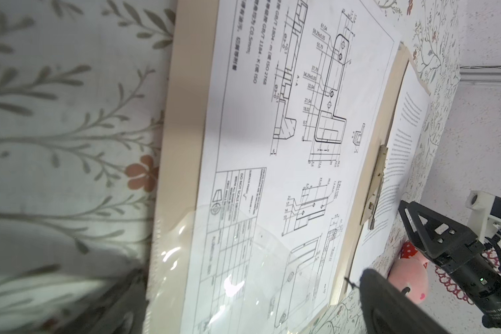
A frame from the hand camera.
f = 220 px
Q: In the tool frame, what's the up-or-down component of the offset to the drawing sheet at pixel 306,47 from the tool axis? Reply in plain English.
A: Jog 83 mm up.
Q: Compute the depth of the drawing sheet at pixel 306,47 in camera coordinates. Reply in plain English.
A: I'd estimate 130 mm.
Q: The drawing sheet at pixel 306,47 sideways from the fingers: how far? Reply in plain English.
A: Looks like 31 mm to the right.
